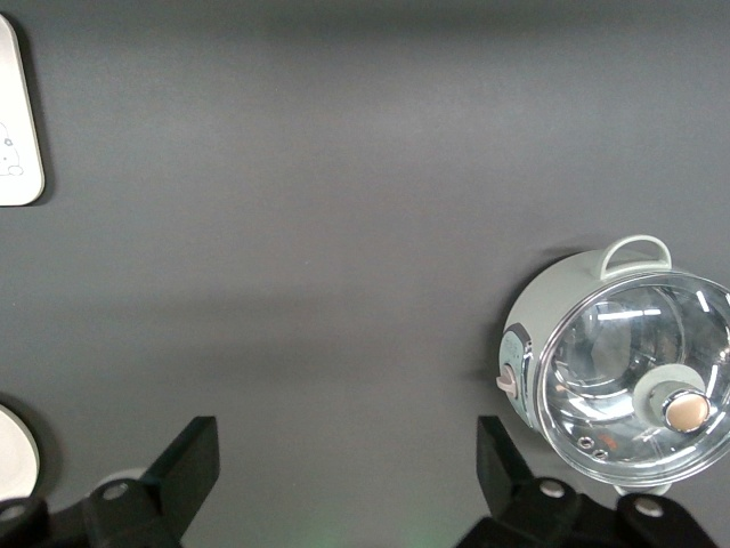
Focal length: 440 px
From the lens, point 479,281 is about 56.5cm away.
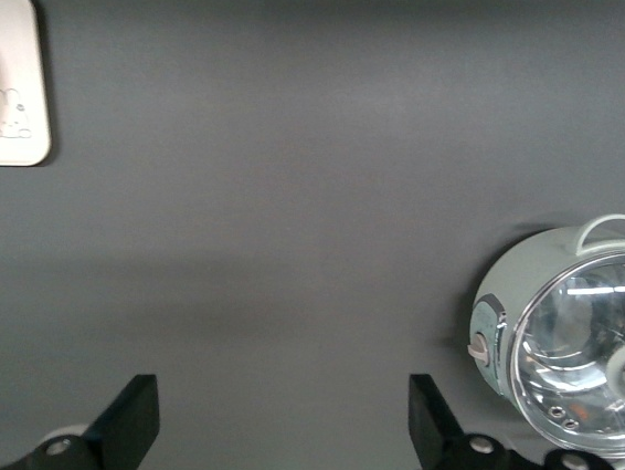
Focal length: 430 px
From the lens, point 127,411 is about 12.6cm away.
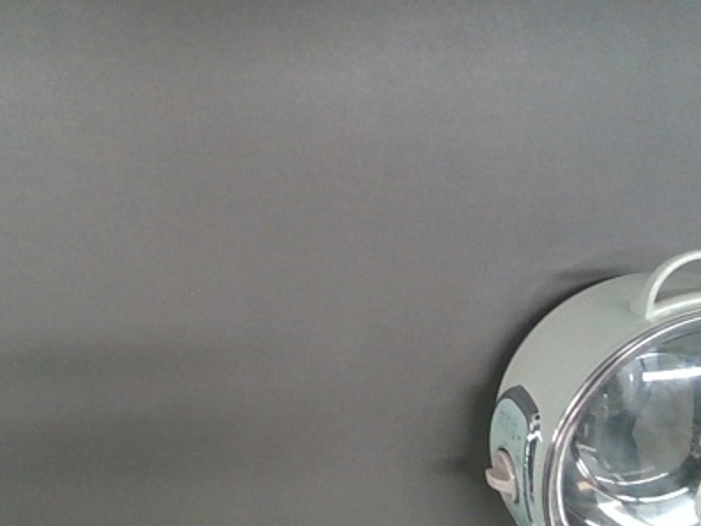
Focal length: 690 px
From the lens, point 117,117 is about 52.6cm away.
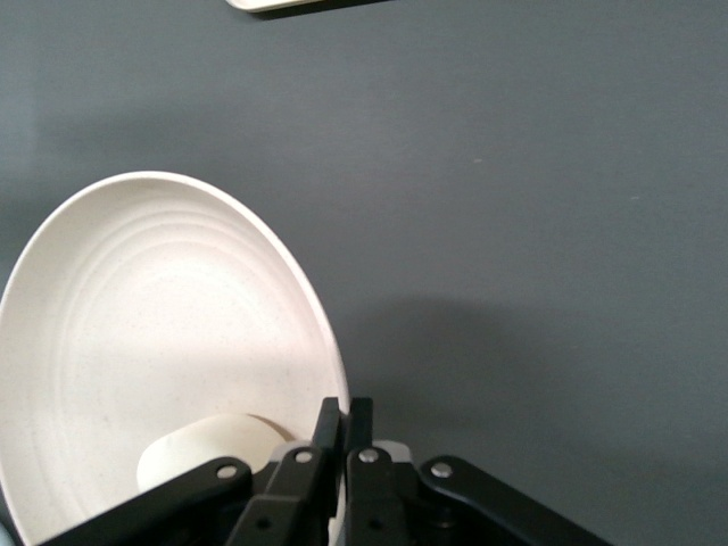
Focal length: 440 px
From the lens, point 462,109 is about 32.6cm away.
